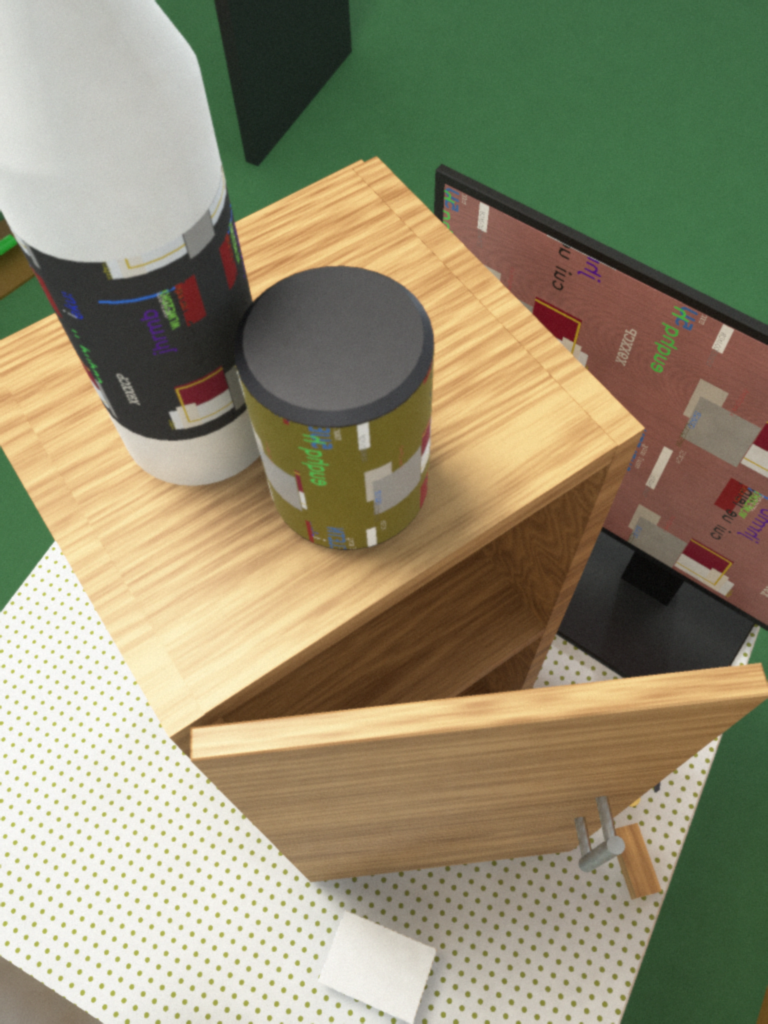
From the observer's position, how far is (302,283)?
34.0cm

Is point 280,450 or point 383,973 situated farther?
point 383,973

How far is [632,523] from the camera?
33.01 inches

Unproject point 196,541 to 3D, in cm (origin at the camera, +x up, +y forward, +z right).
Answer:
(-1.4, 41.4, -8.6)

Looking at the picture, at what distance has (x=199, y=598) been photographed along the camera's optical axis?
401 millimetres

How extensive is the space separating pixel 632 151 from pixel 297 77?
0.815 metres

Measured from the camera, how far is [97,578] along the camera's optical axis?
0.406 meters

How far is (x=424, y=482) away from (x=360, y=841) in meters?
0.335

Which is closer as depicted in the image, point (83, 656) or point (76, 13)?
point (76, 13)

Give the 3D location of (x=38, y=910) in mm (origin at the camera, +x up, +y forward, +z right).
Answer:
(-365, 826, -317)

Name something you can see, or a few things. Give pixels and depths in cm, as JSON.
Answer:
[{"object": "block", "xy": [636, 863], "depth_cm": 81.3}, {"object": "can", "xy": [340, 402], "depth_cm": 31.5}]

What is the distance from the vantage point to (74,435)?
0.442 metres

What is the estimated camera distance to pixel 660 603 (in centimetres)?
93.9

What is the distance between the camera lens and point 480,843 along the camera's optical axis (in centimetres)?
71.1

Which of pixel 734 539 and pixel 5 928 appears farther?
pixel 5 928

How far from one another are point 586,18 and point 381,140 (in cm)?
70.1

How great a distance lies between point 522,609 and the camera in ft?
2.178

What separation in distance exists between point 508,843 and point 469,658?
18.7 cm
